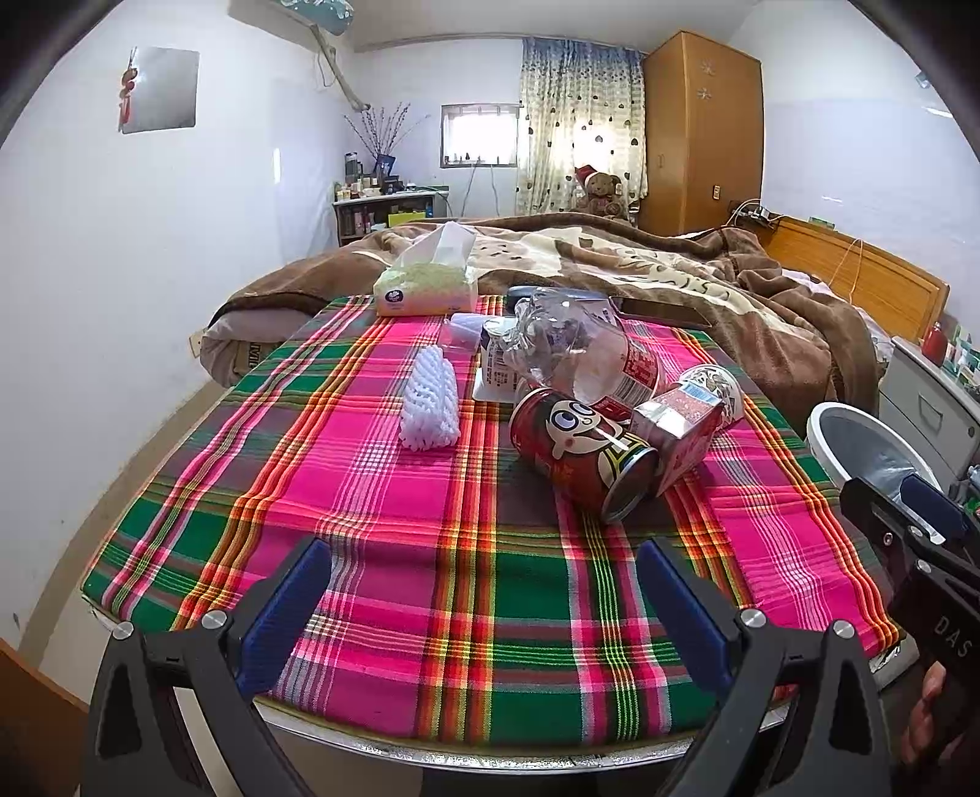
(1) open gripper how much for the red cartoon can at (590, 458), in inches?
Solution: 1.9 inches.
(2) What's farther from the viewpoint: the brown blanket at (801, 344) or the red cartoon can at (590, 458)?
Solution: The brown blanket.
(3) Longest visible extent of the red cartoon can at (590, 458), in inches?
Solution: 3.7 inches.
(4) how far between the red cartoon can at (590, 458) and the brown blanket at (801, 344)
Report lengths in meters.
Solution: 0.885 meters.
